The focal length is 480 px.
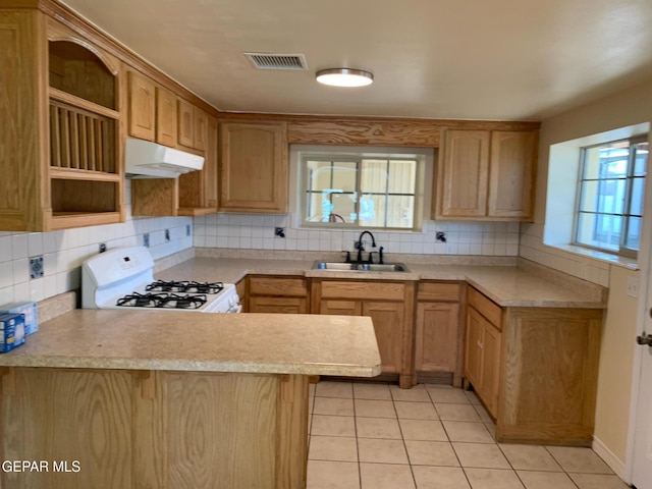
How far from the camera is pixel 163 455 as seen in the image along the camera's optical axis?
1912mm

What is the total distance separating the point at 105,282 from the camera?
245 centimetres

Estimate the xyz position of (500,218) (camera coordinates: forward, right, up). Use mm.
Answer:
(3957, 1435, 213)

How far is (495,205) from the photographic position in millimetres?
3941

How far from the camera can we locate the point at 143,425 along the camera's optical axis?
1.90 metres

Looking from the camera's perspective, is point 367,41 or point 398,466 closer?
point 367,41

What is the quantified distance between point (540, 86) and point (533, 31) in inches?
37.6

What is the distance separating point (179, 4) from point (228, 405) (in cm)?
149

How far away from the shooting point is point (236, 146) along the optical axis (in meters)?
3.93

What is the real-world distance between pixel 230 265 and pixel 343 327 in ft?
6.36

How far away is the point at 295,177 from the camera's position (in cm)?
424

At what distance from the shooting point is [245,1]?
64.2 inches

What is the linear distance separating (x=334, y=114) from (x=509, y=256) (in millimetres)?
1974

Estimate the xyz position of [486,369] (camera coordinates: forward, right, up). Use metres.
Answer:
(3.28, 1.09, -0.85)

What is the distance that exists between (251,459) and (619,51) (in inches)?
89.3

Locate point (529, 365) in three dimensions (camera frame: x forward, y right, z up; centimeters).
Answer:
(295, 125, -74)

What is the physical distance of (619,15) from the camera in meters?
1.65

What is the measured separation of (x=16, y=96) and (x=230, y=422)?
1.42 meters

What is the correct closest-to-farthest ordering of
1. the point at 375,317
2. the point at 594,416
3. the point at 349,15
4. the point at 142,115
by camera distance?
the point at 349,15
the point at 142,115
the point at 594,416
the point at 375,317

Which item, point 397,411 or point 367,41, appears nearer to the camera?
point 367,41

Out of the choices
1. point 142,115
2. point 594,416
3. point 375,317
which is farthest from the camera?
point 375,317

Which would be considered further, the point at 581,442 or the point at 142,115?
the point at 581,442

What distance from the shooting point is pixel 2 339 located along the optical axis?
1722 millimetres
